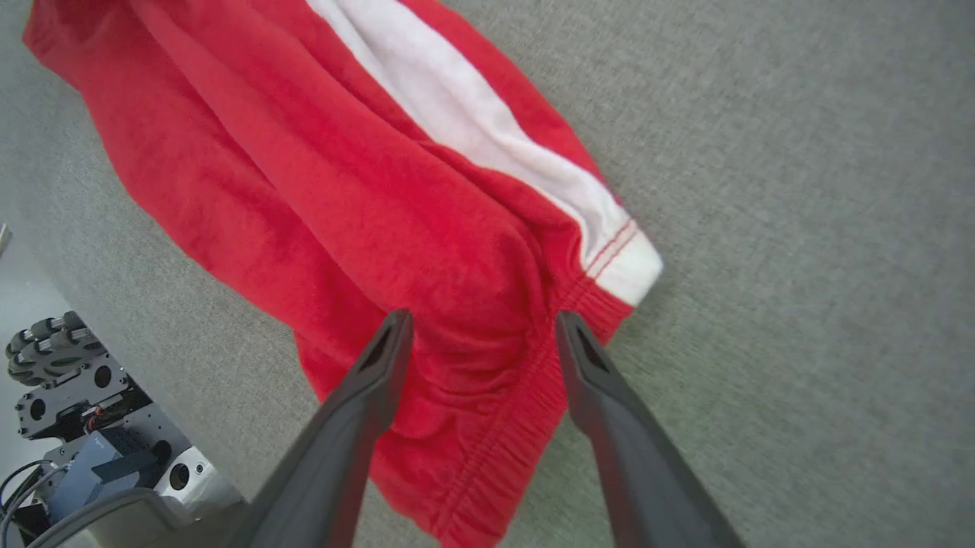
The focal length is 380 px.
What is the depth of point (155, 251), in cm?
17.1
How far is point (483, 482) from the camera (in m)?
0.116
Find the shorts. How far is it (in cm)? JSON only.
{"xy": [366, 199], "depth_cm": 12.5}
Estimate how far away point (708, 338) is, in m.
0.125
